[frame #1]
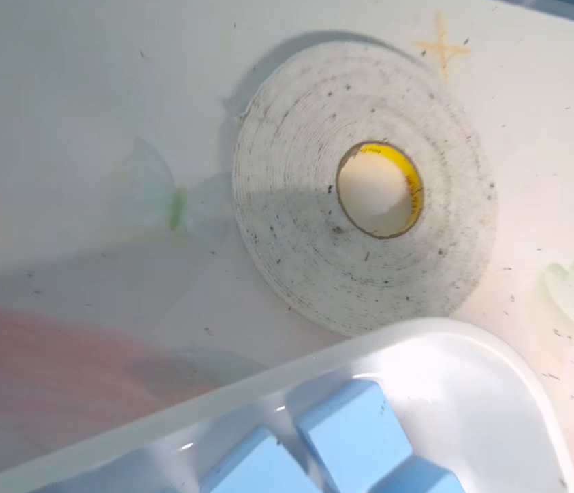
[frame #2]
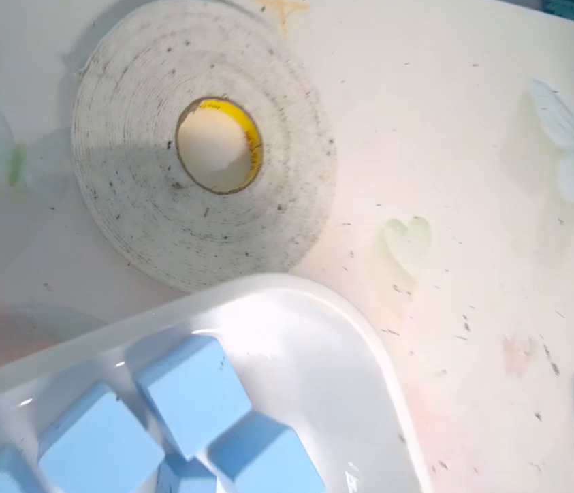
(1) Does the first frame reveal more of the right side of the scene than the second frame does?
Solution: no
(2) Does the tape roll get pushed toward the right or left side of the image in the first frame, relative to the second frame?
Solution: right
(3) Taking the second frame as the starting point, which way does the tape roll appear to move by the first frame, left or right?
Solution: right
